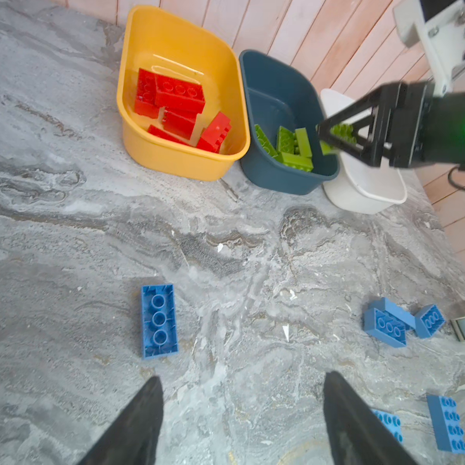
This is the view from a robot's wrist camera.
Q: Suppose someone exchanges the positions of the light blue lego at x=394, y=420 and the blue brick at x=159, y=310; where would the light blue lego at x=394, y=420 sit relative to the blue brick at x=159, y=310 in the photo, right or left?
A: left
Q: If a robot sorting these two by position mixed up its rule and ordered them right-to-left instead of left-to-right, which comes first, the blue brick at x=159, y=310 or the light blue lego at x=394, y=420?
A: the light blue lego
